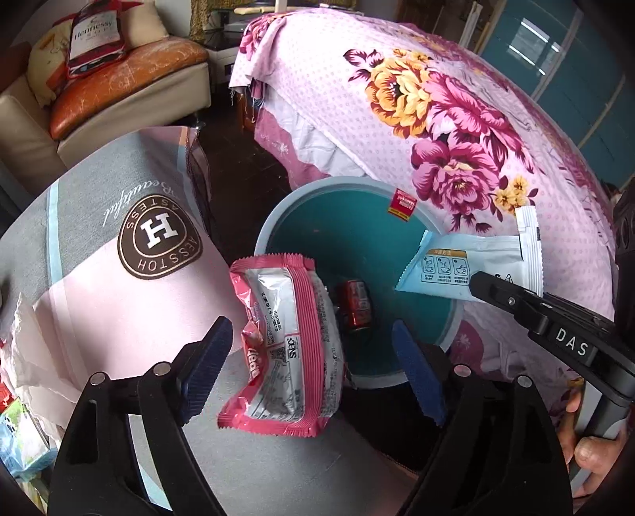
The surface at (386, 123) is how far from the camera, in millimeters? approx. 294 millimeters
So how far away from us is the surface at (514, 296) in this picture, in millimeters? approx. 112 millimeters
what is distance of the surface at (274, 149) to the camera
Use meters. approx. 0.582 meters
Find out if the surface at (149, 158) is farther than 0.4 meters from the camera no
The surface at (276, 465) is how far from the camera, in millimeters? approx. 109 millimeters
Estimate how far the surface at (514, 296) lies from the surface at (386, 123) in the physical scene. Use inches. approx. 11.1 inches
